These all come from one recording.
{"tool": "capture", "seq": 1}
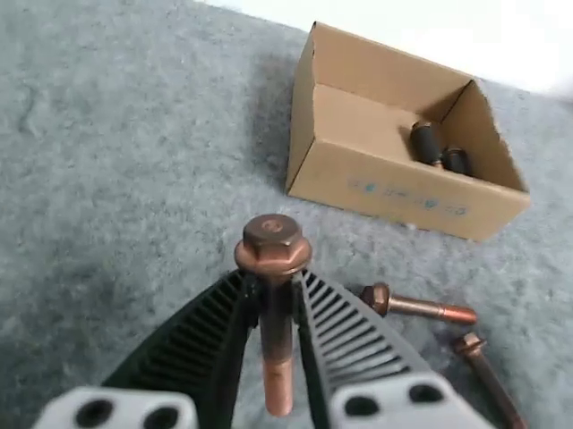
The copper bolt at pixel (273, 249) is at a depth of 112 mm.
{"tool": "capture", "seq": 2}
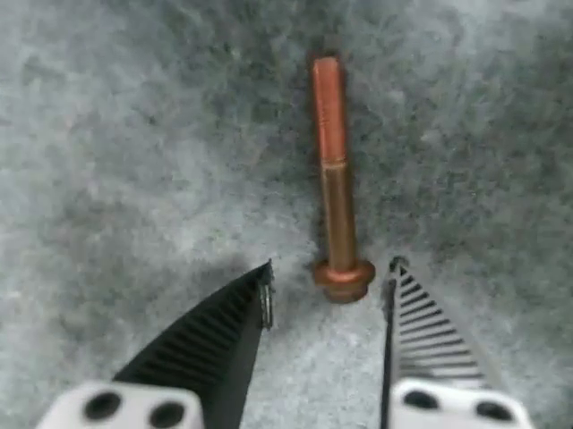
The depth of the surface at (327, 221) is 139 mm.
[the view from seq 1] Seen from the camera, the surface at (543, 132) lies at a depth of 437 mm.
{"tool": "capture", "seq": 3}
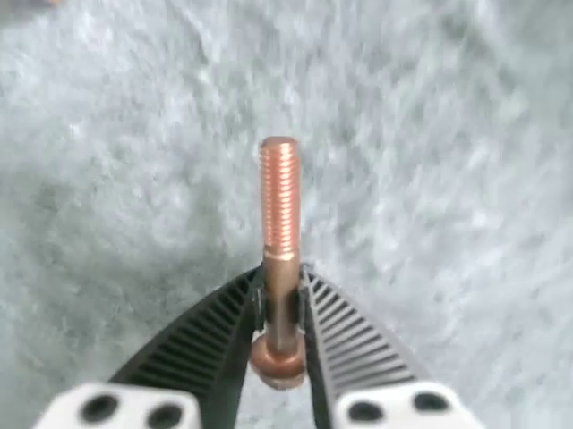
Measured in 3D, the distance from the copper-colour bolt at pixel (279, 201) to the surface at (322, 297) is 30 mm.
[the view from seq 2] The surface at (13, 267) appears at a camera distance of 167 mm.
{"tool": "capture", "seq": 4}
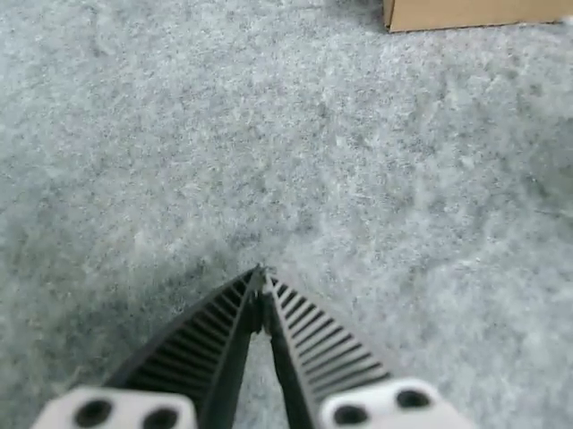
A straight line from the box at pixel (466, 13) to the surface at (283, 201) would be 134 mm long.
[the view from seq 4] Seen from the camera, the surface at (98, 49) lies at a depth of 230 mm.
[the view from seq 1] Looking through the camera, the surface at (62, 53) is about 292 mm away.
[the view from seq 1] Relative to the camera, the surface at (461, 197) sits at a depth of 255 mm.
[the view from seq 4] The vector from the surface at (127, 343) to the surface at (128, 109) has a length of 118 mm.
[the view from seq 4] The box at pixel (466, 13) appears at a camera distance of 203 mm.
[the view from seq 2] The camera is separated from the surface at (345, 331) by 169 mm.
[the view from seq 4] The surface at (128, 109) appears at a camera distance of 210 mm.
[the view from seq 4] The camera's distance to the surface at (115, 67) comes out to 223 mm.
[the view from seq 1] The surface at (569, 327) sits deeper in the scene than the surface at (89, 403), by 190 mm.
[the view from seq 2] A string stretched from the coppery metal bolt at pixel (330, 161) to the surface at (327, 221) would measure 22 mm.
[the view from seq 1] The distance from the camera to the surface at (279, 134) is 305 mm.
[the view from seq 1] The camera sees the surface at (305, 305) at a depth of 106 mm.
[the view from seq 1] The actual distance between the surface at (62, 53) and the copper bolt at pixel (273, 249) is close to 272 mm.
